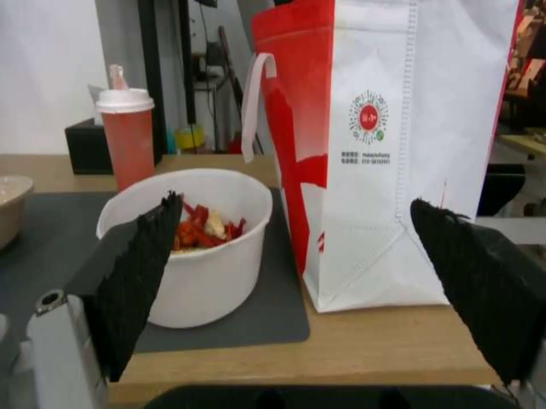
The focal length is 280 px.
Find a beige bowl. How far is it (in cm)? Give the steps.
Location: (21, 185)
Edges: (16, 175), (16, 234)
Size in pixels = 234 - 175 = 59 px
Physical size ~ 10.1 cm
Distance = focal length * physical size / size in pixels = 280 * 10.1 / 59 = 47.9 cm
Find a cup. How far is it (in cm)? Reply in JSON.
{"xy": [124, 108], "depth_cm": 43.2}
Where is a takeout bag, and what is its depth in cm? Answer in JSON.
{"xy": [381, 90], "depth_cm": 31.2}
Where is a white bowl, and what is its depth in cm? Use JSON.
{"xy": [207, 283], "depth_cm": 32.1}
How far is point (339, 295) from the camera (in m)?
0.367
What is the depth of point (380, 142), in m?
0.320
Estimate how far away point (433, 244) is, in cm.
10.8
